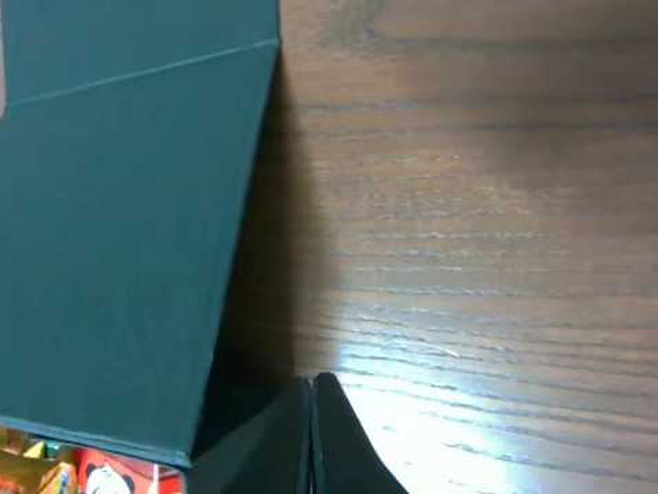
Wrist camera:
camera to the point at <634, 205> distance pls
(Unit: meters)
I'd say 0.167 m.

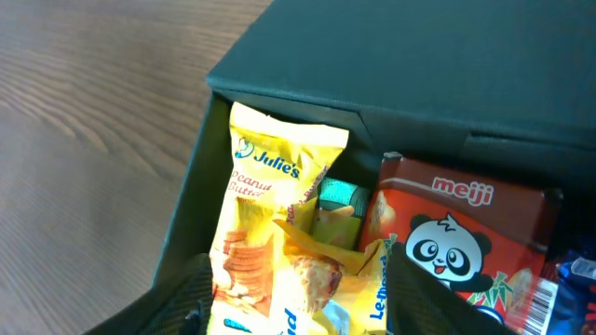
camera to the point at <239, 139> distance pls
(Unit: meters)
I'd say 0.158 m.

